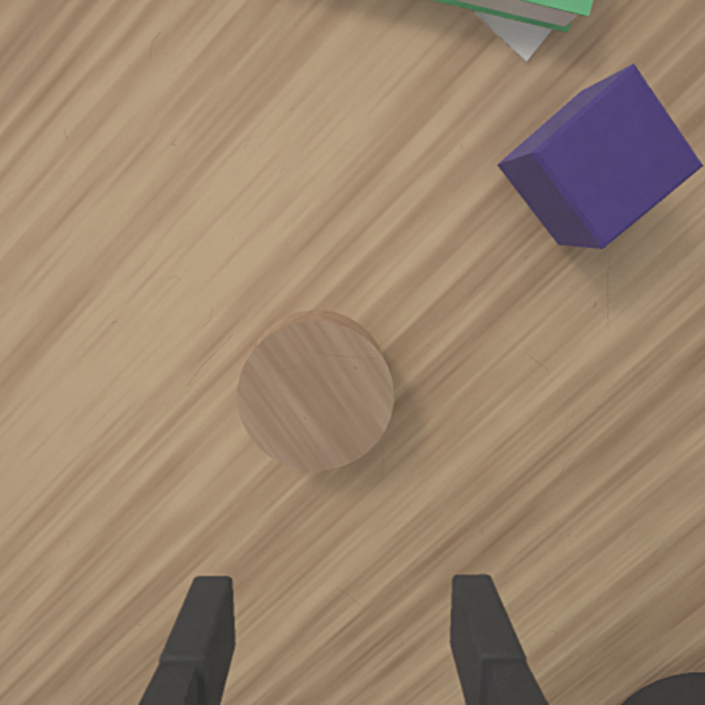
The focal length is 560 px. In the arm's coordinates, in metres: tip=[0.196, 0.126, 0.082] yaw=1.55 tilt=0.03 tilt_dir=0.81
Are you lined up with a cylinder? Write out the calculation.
Cylinder: at (315, 391)
Where the gripper would land: (335, 405)
Offset right in the picture: about -0.007 m
Offset up in the picture: about 0.006 m
Picture right, in the arm's axes = (cos(yaw), sin(yaw)) = (cos(1.55), sin(1.55)) = (0.021, 1.000)
Picture up, in the arm's axes = (-sin(yaw), cos(yaw)) = (-1.000, 0.021)
Move = offset right * picture right + offset up * picture up = -0.007 * (0.021, 1.000) + 0.006 * (-1.000, 0.021) = (-0.006, -0.007) m
Target = tip + move = (0.196, 0.126) + (-0.006, -0.007) = (0.190, 0.119) m
Distance to move = sqrt((-0.006)^2 + (-0.007)^2) = 0.009 m
Lined up (within 0.02 m)? 0.009 < 0.02, so yes
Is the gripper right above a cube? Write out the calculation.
Cube: at (601, 162)
Where the gripper would land: (335, 405)
Offset right in the picture: about 0.087 m
Offset up in the picture: about 0.087 m
Picture right, in the arm's axes = (cos(yaw), sin(yaw)) = (cos(1.55), sin(1.55)) = (0.021, 1.000)
Picture up, in the arm's axes = (-sin(yaw), cos(yaw)) = (-1.000, 0.021)
Move = offset right * picture right + offset up * picture up = 0.087 * (0.021, 1.000) + 0.087 * (-1.000, 0.021) = (-0.085, 0.089) m
Target = tip + move = (0.196, 0.126) + (-0.085, 0.089) = (0.111, 0.215) m
Distance to move = sqrt((-0.085)^2 + 0.089^2) = 0.123 m
Lined up (within 0.02 m)? 0.123 >= 0.02, so no
